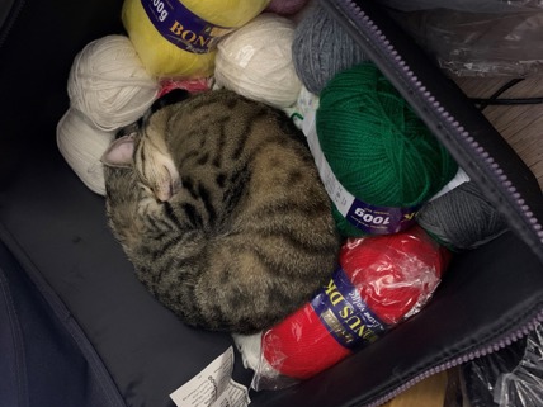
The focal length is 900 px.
The width of the sleeping cat at (222, 212) is 186 millimeters.
The real width of the white yarn ball at (111, 83) is roughly 71 millimeters.
The estimated length of the clear plastic wrapper at (349, 308) is 167 millimeters.
For the white yarn ball at (111, 83) versus the green yarn ball at (378, 143), the deeper object is the white yarn ball.
